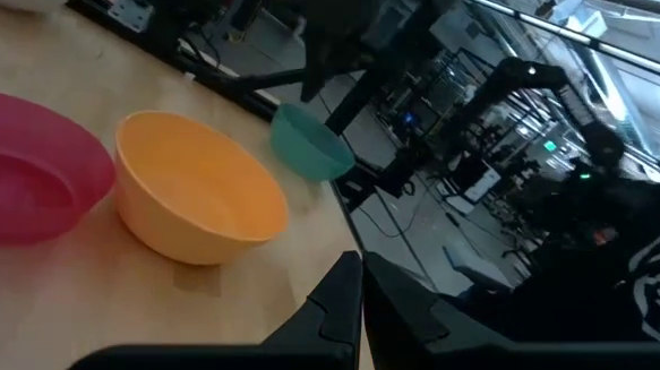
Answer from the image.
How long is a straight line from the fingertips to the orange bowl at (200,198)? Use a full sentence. The straight-line distance between the gripper tips and the orange bowl at (200,198) is 34.1 centimetres.
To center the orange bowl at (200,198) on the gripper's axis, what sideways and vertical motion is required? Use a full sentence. In gripper coordinates, pointing the fingers straight at the orange bowl at (200,198) calls for a shift of 15.4 centimetres left and 8.0 centimetres down.
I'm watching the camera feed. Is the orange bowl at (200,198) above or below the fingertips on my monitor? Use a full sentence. In the picture, the orange bowl at (200,198) is above the fingertips.
